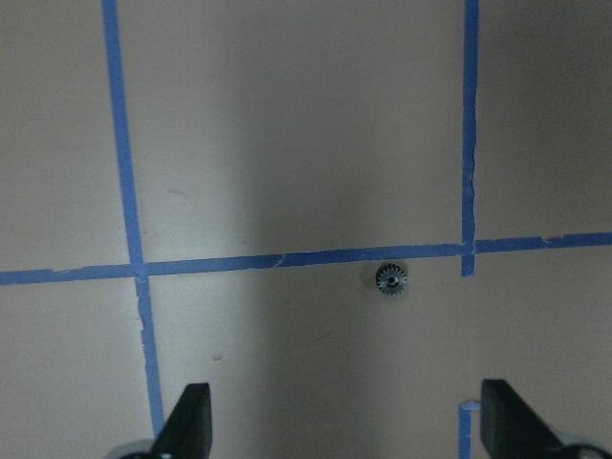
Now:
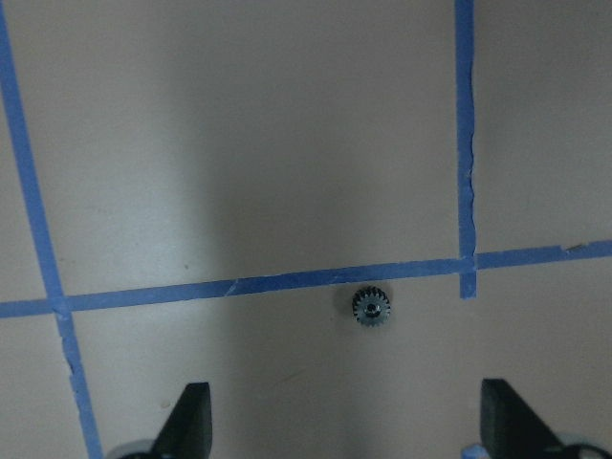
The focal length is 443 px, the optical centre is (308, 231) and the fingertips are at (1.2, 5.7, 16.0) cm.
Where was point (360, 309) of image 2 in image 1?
[382, 280]
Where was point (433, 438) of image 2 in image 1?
[436, 393]
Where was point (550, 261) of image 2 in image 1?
[533, 249]
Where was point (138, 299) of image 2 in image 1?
[203, 267]
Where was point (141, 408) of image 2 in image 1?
[196, 361]
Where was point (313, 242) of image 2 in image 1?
[346, 226]
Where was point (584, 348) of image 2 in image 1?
[561, 322]
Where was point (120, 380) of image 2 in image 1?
[182, 335]
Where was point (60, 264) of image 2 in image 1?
[143, 236]
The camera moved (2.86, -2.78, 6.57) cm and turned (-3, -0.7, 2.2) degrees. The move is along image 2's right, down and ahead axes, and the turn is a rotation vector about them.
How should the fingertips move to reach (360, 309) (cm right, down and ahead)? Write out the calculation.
Same point in image 1: (382, 280)
Lens distortion: small
Corrected for the turn = (382, 280) rotated by (3, 0.7, -2.2) degrees = (389, 254)
Disparity in y = 254 - 309 = -55 px
Pixels from centre = 254 - 231 = 23 px
Depth = (focal length * move down - pixels from centre * move ahead) / disparity = (443 * (-2.78) - 23 * 6.57) / (-55) = (-1231.54 - 151.11) / (-55) = -1382.65 / (-55) = 25.1 cm
Right of the camera = (x - centre x) * depth / focal length = (360 - 308) * 25.1 / 443 = 2.9 cm
Down from the camera = (y - centre y) * depth / focal length = (309 - 231) * 25.1 / 443 = 4.4 cm
From the fingertips = (right, down, depth) - fingertips = (2.9, 4.4, 25.1) - (1.2, 5.7, 16.0) = (1.7, -1.3, 9.1) cm
Between the fingers? no
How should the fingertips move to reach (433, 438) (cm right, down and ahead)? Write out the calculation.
Same point in image 1: (436, 393)
Lens distortion: small
Corrected for the turn = (436, 393) rotated by (3, 0.7, -2.2) degrees = (445, 363)
Disparity in y = 363 - 438 = -75 px
Pixels from centre = 363 - 231 = 132 px
Depth = (focal length * move down - pixels from centre * move ahead) / disparity = (443 * (-2.78) - 132 * 6.57) / (-75) = (-1231.54 - 867.24) / (-75) = -2098.78 / (-75) = 28.0 cm
Right of the camera = (x - centre x) * depth / focal length = (433 - 308) * 28.0 / 443 = 7.9 cm
Down from the camera = (y - centre y) * depth / focal length = (438 - 231) * 28.0 / 443 = 13.1 cm
From the fingertips = (right, down, depth) - fingertips = (7.9, 13.1, 28.0) - (1.2, 5.7, 16.0) = (6.7, 7.4, 12.0) cm
Between the fingers? no
